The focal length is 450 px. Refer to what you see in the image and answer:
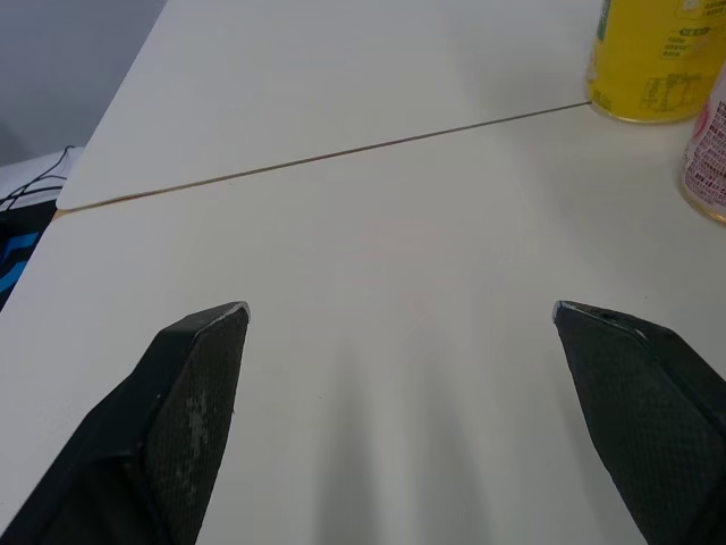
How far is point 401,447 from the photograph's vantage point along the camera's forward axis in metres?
0.15

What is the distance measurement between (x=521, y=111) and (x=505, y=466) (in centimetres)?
20.2

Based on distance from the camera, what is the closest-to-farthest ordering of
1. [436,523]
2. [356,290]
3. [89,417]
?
[89,417], [436,523], [356,290]

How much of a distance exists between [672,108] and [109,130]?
371 millimetres

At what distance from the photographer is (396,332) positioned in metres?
0.18

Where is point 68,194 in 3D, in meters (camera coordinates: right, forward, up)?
(-0.195, 0.289, 0.051)

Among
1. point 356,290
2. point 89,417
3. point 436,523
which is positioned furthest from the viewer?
point 356,290

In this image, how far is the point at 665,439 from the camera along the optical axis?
0.07 metres

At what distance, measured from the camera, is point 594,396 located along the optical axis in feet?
0.28

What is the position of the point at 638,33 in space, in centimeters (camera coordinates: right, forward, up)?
(12.5, 20.1, 10.9)

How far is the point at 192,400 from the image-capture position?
0.223ft

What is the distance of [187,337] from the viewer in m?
0.07

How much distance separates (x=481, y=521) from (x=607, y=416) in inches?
2.82

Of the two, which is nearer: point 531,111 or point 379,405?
point 379,405

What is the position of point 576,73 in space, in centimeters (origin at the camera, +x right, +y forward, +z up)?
(13.0, 27.1, 12.3)

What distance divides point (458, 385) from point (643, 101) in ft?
0.58

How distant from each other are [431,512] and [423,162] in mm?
173

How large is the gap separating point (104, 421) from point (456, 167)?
0.21 meters

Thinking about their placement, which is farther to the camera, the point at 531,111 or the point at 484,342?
the point at 531,111

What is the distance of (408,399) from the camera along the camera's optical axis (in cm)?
16.1

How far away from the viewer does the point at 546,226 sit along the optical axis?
20.1 centimetres

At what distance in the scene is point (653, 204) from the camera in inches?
7.91
